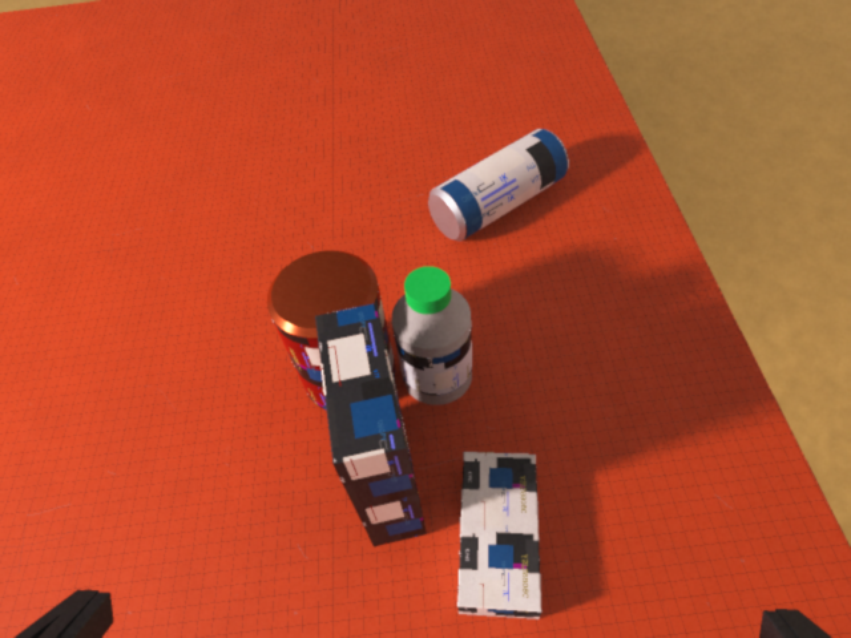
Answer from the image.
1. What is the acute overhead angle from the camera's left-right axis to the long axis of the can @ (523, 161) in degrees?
37
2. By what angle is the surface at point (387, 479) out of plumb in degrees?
0
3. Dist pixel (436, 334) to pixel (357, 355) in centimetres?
8.3
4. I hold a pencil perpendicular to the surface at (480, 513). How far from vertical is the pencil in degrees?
0
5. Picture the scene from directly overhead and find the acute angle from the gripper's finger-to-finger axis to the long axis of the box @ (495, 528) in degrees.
87
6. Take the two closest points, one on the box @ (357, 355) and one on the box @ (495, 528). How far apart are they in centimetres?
2.3
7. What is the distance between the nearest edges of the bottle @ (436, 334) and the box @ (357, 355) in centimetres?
1.6
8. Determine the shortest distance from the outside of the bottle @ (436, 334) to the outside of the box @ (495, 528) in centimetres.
5.1
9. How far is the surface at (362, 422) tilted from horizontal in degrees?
0
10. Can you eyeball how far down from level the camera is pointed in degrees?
53
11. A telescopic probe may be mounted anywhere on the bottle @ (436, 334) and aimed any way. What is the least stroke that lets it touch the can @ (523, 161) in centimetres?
10.5
